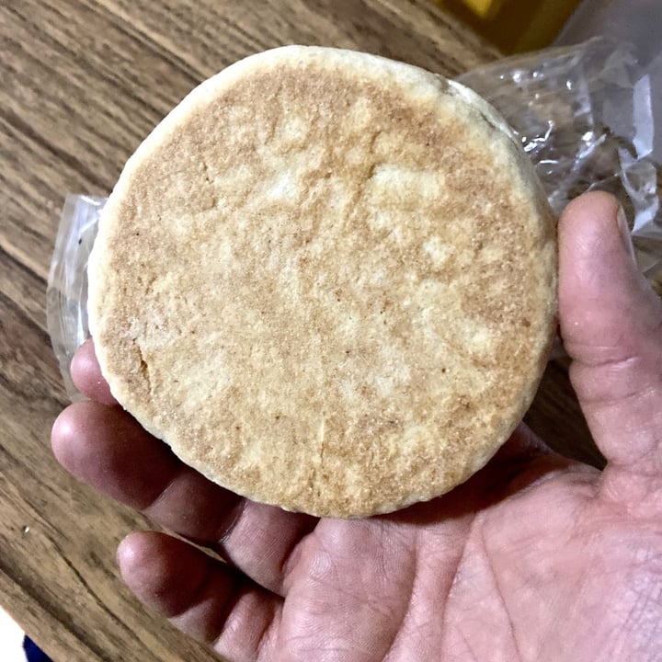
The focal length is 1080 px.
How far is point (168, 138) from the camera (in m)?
0.231
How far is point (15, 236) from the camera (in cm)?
28.9
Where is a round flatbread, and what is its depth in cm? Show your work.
Location: (328, 281)
Edges: (115, 189), (538, 373)
Span in pixels = sqrt((538 - 115)^2 + (373 - 189)^2) = 461 px
Actual span ≈ 9.7 cm
Distance = focal length * actual span / span in pixels = 1080 * 9.7 / 461 = 22.7 cm
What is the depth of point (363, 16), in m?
0.282
